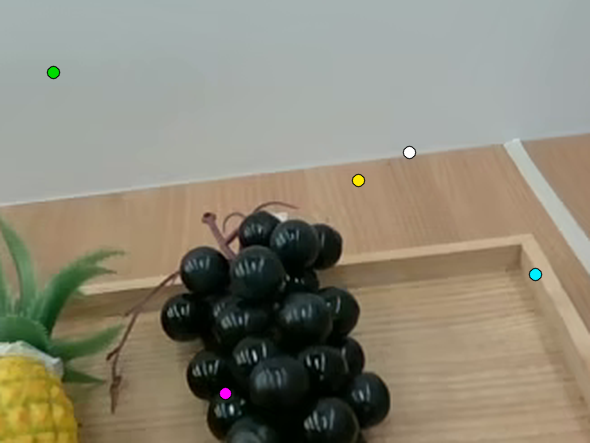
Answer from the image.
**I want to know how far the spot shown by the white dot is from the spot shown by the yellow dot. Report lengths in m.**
0.048 metres

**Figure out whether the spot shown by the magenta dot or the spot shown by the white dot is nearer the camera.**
the spot shown by the magenta dot

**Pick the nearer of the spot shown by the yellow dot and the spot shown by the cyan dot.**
the spot shown by the cyan dot

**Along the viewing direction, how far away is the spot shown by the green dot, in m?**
0.452 metres

